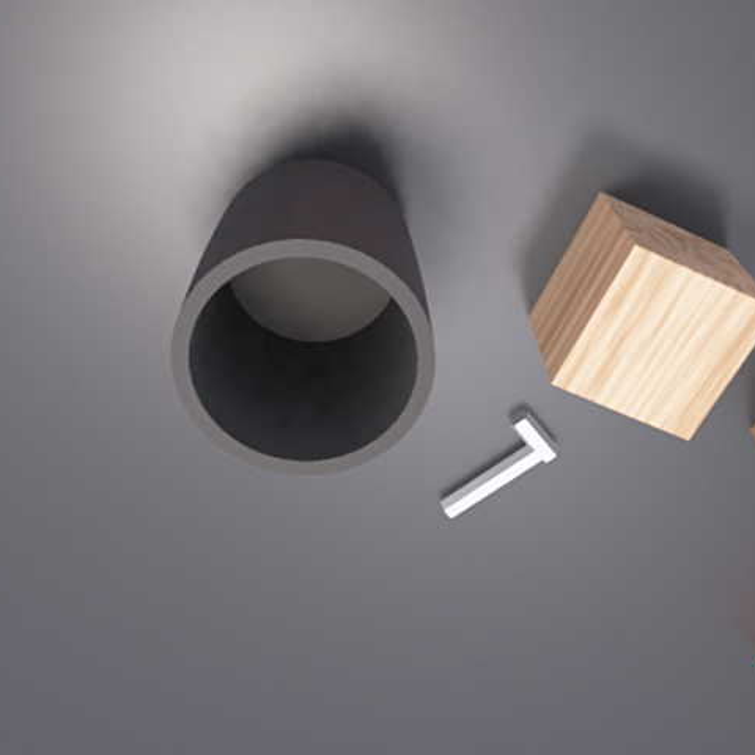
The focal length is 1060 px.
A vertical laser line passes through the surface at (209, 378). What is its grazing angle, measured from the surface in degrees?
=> 1°
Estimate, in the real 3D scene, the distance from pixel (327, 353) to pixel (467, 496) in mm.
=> 85 millimeters
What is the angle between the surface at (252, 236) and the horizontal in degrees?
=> 90°
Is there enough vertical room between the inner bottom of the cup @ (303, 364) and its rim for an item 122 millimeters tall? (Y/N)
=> N
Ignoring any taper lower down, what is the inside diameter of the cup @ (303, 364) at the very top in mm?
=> 63 millimeters
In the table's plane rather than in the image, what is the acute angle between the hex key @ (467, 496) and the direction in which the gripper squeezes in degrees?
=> 39°
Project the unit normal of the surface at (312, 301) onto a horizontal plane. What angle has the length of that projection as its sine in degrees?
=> 0°
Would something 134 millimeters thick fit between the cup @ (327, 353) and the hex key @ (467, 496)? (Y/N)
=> N
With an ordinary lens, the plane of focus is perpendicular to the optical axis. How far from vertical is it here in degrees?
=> 62°
